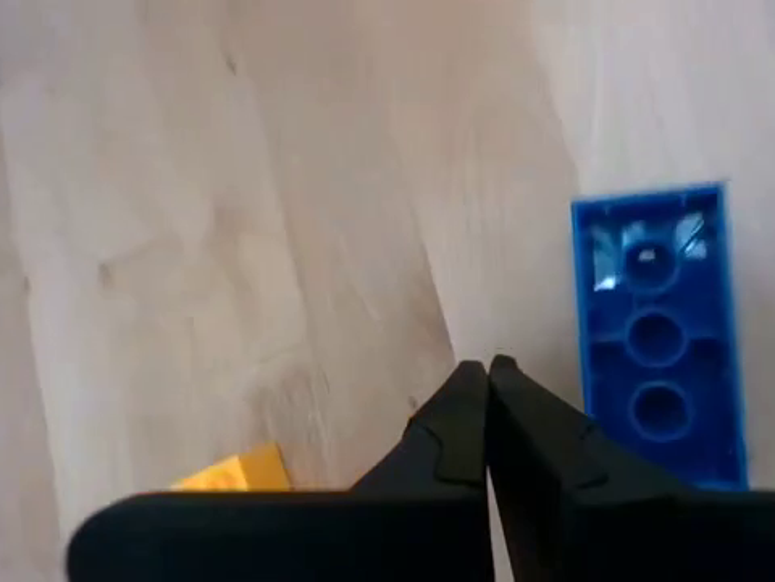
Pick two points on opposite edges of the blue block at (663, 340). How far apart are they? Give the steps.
Physical size ≈ 3.2 cm
Endpoints: (579, 348), (735, 335)
Apparent size = sqrt((735 - 579)^2 + (348 - 335)^2) = 157 px
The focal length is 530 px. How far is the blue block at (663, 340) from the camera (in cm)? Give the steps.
Depth = focal length * physical size / apparent size = 530 * 3.2 / 157 = 10.8 cm
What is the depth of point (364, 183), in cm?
16.5
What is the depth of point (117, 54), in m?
0.212
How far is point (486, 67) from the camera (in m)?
0.151
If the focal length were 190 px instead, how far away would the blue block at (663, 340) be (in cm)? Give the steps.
Depth = focal length * physical size / apparent size = 190 * 3.2 / 157 = 3.9 cm
